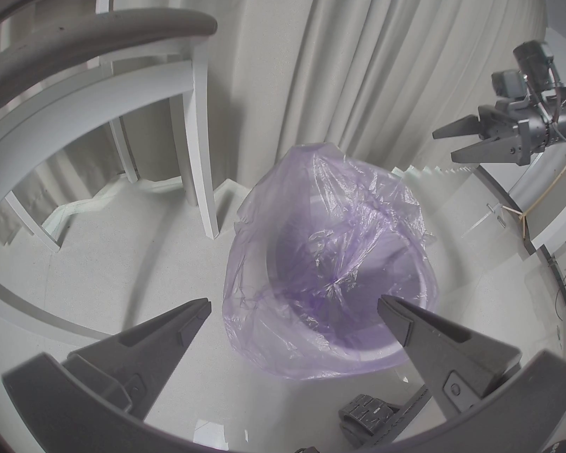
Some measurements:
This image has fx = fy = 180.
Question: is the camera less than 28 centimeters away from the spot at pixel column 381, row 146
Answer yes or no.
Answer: no

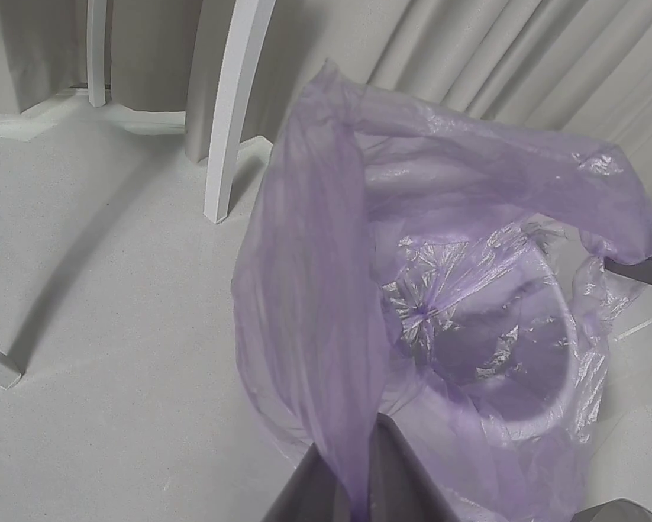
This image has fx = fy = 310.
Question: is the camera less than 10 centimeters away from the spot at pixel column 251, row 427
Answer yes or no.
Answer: no

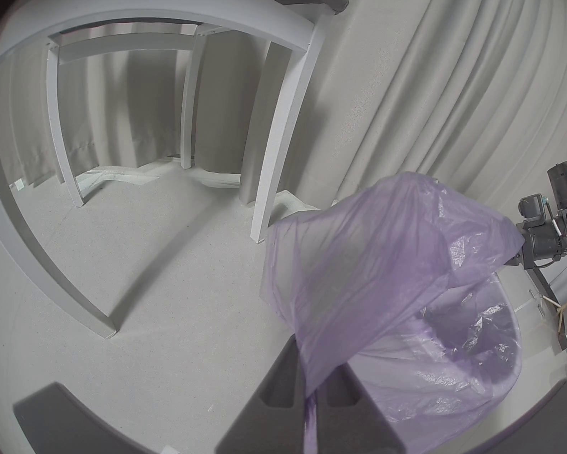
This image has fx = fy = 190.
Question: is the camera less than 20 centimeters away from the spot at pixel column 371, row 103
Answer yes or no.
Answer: no

